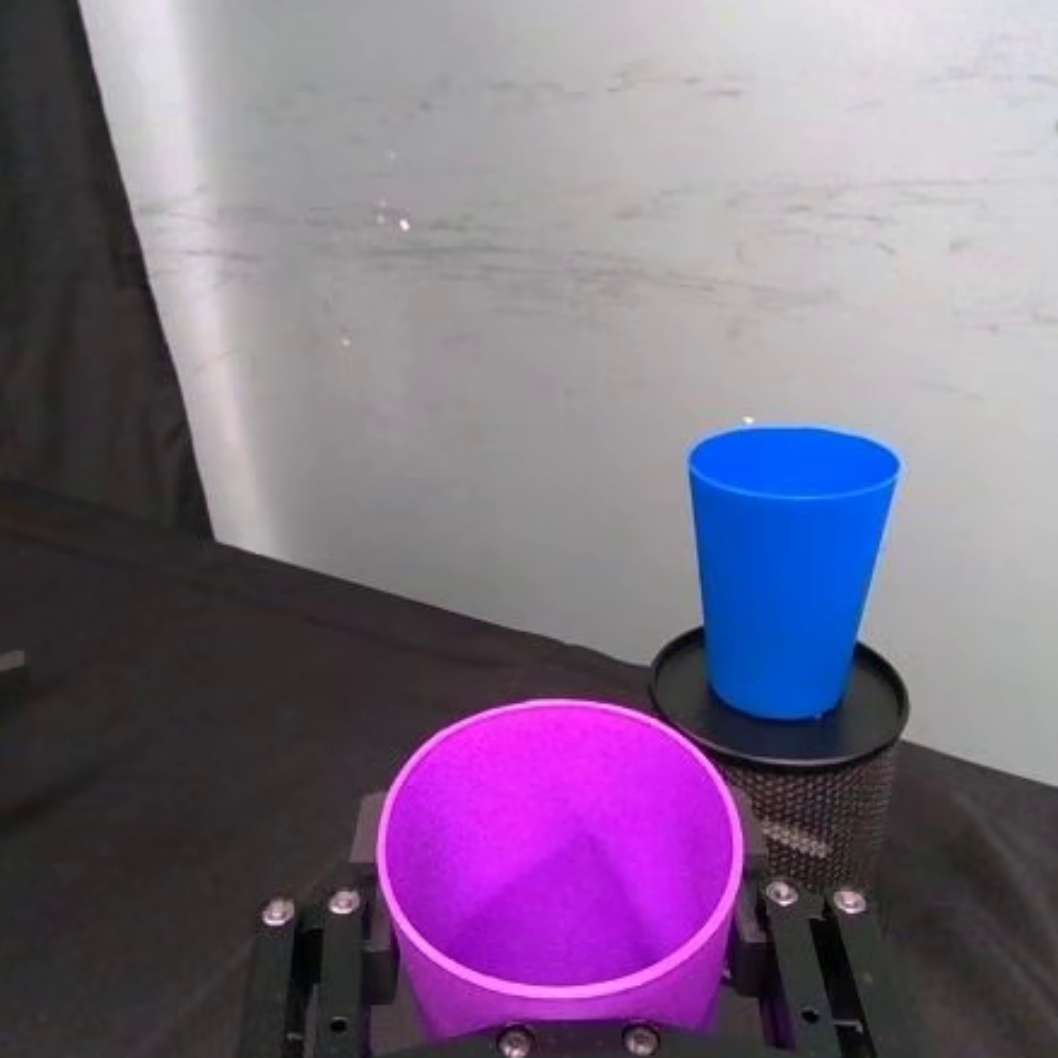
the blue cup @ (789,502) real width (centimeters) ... 5.0
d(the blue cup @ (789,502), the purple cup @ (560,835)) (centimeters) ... 13.7
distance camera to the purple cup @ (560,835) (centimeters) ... 16.6
